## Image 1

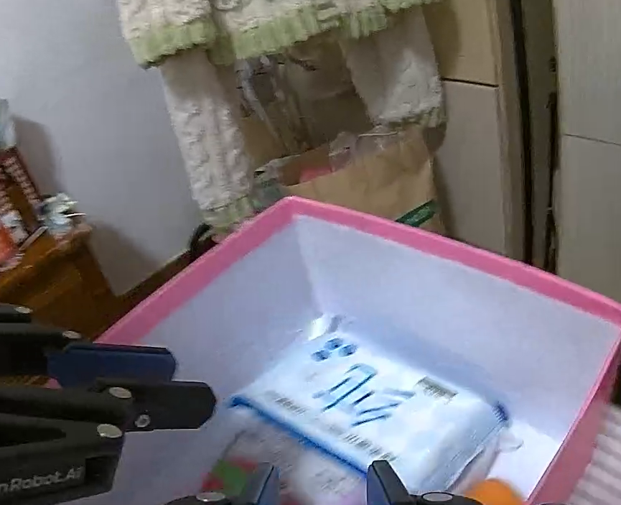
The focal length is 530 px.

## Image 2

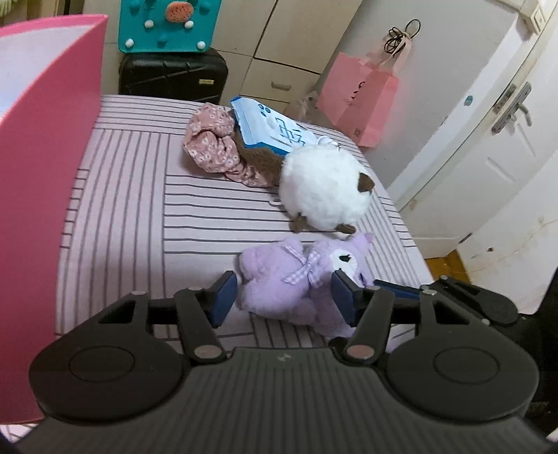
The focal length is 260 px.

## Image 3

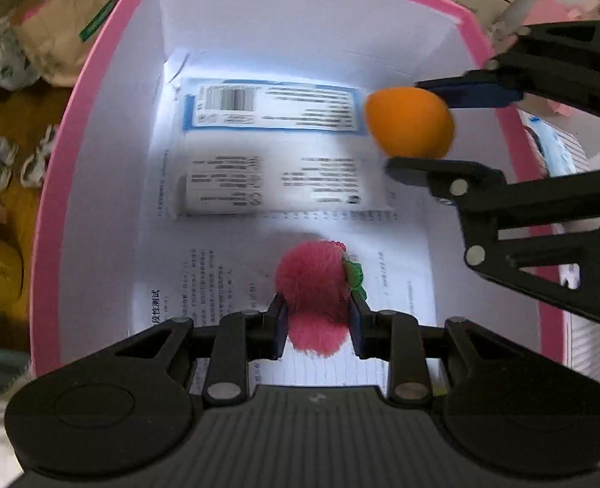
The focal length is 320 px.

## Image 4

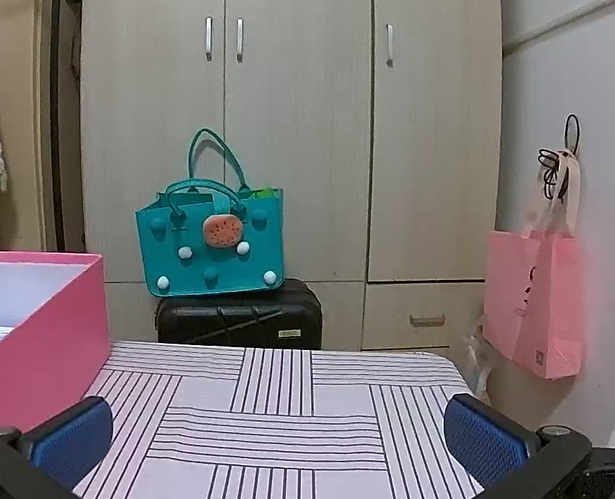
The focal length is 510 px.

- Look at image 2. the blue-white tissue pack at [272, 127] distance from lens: 0.25 meters
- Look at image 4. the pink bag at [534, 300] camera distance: 0.94 meters
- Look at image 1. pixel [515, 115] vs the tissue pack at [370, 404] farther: pixel [515, 115]
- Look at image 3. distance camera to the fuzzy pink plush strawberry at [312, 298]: 0.14 meters
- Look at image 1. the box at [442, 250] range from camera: 0.26 meters
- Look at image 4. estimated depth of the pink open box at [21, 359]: 0.31 meters
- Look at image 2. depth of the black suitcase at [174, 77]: 0.66 meters
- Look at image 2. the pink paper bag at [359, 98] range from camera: 0.79 meters
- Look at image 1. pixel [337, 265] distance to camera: 0.33 meters
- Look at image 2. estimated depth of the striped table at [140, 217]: 0.18 meters
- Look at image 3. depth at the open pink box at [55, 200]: 0.08 meters
